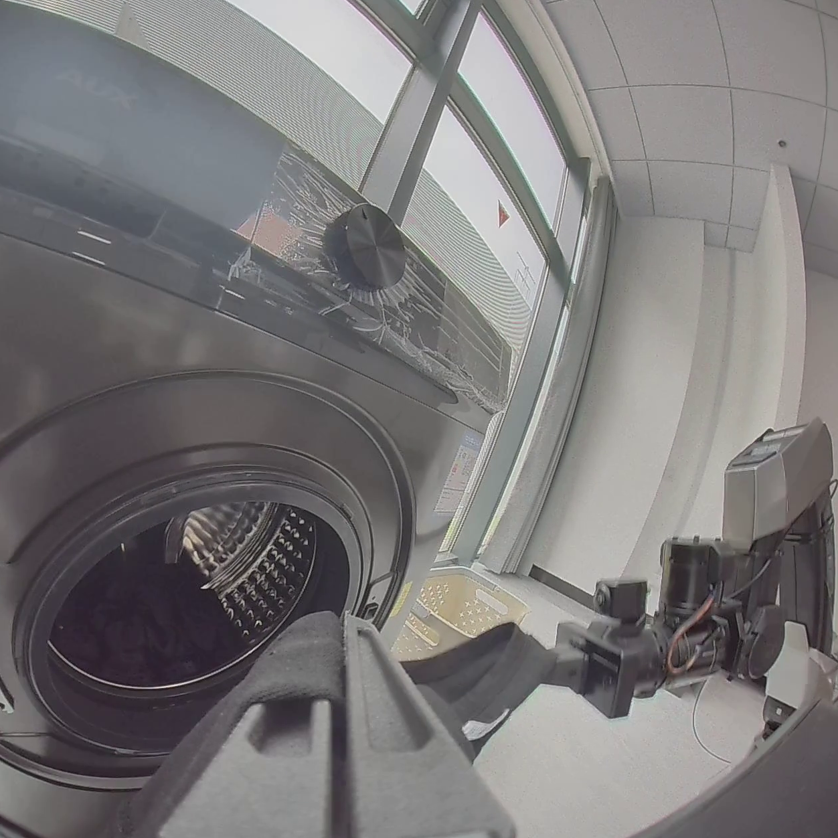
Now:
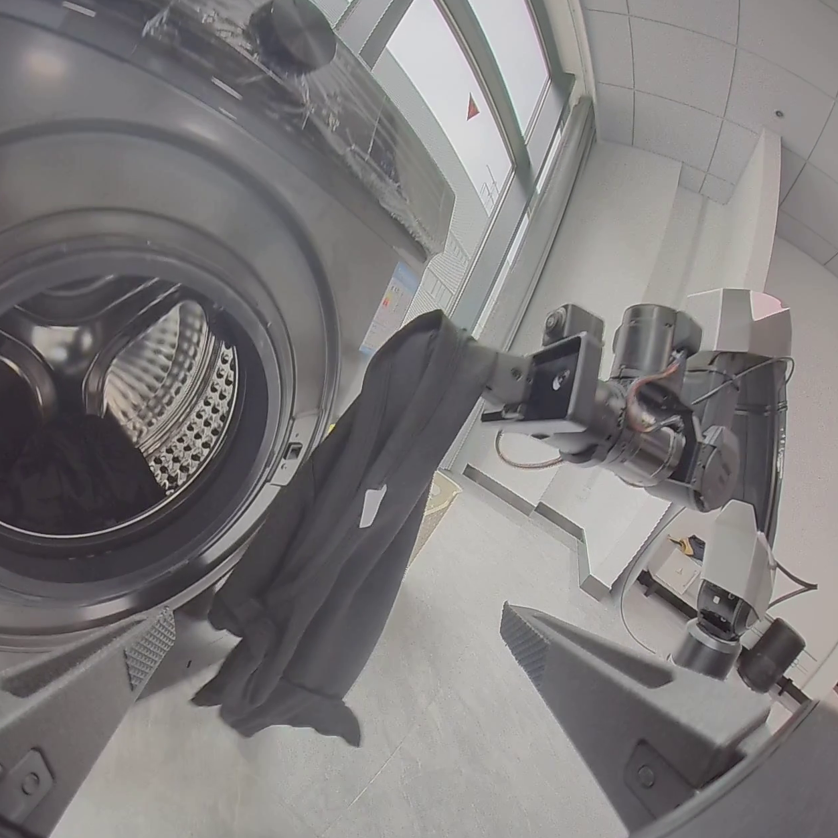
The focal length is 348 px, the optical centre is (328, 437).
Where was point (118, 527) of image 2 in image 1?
[201, 678]
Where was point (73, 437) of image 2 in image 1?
[157, 588]
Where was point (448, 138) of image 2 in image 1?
[486, 243]
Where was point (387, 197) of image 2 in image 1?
[454, 381]
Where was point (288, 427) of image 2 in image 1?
[366, 591]
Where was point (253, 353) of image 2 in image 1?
[335, 538]
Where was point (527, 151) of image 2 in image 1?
[558, 244]
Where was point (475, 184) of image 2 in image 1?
[515, 282]
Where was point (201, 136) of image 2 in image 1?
[290, 371]
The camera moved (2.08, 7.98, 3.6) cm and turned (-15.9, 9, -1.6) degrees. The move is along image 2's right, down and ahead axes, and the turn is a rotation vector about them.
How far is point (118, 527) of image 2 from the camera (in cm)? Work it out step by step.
Same point in image 1: (201, 678)
Lens distortion: too large to triangulate
Depth ≈ 36.3 cm
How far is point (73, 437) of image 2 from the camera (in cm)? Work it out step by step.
Same point in image 1: (157, 588)
Lens distortion: too large to triangulate
Depth ≈ 38.0 cm
